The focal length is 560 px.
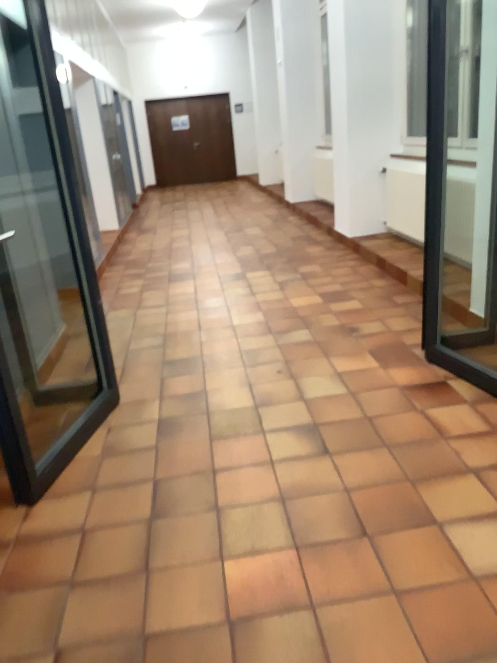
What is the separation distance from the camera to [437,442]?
7.74 ft

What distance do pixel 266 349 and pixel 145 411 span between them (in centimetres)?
95

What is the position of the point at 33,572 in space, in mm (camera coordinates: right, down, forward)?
(-718, 833, 1873)

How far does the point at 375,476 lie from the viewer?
218 centimetres

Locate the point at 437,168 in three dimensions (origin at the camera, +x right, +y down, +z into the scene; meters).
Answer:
(0.95, -0.78, 2.80)

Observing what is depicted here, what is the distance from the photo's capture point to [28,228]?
294cm

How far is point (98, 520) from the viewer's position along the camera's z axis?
82.2 inches

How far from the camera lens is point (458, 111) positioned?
436 centimetres

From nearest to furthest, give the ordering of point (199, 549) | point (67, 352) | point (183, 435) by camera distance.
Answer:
point (199, 549)
point (183, 435)
point (67, 352)

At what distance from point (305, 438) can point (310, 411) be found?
0.25 metres

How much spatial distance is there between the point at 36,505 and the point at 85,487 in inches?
7.7

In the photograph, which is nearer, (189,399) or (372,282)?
(189,399)

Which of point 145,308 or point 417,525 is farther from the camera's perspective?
point 145,308

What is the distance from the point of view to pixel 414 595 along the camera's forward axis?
5.34 ft

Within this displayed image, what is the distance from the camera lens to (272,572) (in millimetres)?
1762

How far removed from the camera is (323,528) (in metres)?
1.94

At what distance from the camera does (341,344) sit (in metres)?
3.49

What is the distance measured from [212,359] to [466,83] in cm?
288

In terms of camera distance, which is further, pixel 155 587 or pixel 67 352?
pixel 67 352

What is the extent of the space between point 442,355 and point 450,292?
1.12 m

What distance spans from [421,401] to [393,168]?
291cm

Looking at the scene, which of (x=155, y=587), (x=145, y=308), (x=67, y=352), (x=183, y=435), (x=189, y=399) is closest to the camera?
(x=155, y=587)

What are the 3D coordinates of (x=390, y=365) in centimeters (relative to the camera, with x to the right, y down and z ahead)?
(81, 23, 313)
